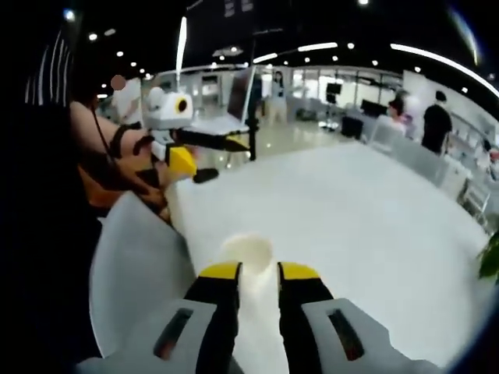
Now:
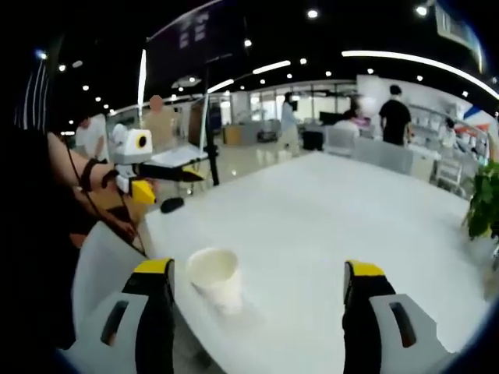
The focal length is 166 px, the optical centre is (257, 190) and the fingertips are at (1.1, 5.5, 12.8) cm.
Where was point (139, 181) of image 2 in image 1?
[177, 147]
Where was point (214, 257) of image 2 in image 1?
[251, 243]
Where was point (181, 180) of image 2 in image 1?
[223, 149]
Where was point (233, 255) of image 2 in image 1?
[269, 244]
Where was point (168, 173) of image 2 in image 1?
[209, 141]
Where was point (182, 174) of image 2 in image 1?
[225, 144]
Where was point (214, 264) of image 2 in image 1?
[249, 250]
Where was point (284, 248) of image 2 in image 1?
[315, 240]
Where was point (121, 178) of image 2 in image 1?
[157, 144]
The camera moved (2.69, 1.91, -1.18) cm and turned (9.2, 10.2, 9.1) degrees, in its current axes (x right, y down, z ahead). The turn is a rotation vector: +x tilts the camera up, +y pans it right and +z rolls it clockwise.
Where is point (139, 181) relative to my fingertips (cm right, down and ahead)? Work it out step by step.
Match in image 1: (177, 147)
Lens distortion: too large to triangulate
Estimated depth ≈ 19.2 cm
Right of the camera ≈ -16.9 cm
Down from the camera ≈ -1.3 cm
From the fingertips = (right, down, depth) - fingertips = (-16.9, -1.3, 19.2) - (1.1, 5.5, 12.8) = (-18.0, -6.8, 6.4) cm
Between the fingers? no
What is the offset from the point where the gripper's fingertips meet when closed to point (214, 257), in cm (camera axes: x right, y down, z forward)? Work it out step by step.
Match in image 1: (251, 243)
Lens distortion: too large to triangulate
Estimated depth ≈ 22.2 cm
Right of the camera ≈ -6.4 cm
Down from the camera ≈ 9.8 cm
From the fingertips = (right, down, depth) - fingertips = (-6.4, 9.8, 22.2) - (1.1, 5.5, 12.8) = (-7.5, 4.3, 9.4) cm
Between the fingers? no
